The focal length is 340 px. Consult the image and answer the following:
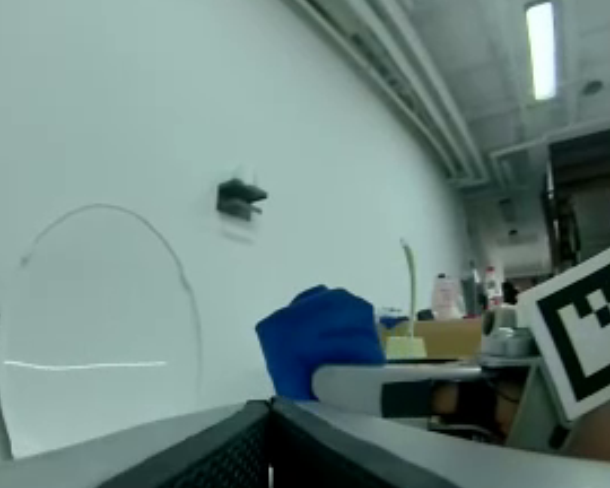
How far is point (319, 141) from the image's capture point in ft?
5.797

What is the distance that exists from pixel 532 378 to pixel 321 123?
1823mm

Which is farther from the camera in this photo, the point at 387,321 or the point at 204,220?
the point at 387,321

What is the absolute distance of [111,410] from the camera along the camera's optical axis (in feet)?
1.481

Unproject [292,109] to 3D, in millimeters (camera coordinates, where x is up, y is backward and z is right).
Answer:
(661, -1606, -51)

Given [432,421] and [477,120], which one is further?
[477,120]

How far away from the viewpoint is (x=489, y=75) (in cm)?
294.4

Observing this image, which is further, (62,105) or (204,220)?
(204,220)

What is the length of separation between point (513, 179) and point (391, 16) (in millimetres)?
3288

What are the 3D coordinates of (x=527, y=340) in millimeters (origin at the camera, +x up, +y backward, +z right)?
(-49, -160, 114)

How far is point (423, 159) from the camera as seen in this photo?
341.1cm

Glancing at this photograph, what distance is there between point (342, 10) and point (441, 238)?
242.0 centimetres

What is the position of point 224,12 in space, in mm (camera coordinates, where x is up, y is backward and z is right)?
(1036, -1307, -331)

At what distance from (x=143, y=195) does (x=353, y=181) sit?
1359mm

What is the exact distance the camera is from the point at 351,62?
233.4 centimetres

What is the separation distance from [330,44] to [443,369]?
2.422 m

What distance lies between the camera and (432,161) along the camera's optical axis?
3.732 meters

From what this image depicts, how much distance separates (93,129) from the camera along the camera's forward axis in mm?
799

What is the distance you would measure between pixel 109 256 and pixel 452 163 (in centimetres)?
431.2

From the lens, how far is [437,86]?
283.2 cm

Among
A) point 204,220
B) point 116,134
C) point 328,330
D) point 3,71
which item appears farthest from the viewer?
point 204,220

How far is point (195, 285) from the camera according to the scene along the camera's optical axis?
1026 millimetres

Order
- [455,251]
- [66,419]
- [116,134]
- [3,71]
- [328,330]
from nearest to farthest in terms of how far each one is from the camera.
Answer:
[328,330]
[66,419]
[3,71]
[116,134]
[455,251]
